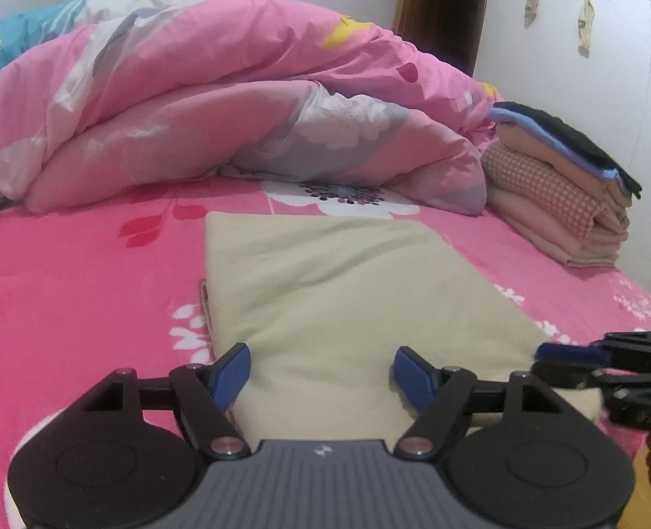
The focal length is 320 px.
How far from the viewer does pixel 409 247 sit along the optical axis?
24.8 cm

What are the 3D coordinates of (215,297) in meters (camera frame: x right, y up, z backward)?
(-0.058, -0.017, -0.160)

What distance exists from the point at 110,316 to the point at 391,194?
0.447 metres

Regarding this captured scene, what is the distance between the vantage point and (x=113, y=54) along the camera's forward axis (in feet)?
0.792

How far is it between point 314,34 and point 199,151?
0.232 m

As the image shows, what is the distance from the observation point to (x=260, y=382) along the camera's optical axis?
0.408 feet

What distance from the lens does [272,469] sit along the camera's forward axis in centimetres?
5.1

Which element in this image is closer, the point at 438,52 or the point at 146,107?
the point at 146,107

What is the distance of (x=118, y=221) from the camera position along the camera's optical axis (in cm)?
29.9

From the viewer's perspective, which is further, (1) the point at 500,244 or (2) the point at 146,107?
(1) the point at 500,244

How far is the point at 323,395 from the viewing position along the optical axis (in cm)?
12.4

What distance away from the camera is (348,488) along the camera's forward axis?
4.6cm

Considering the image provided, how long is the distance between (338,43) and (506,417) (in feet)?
1.616

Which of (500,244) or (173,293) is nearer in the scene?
(173,293)

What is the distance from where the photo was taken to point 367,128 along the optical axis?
0.411 m

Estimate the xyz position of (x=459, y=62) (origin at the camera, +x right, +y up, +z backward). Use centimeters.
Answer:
(93.4, 142.1, -176.7)

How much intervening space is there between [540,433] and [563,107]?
1.768m
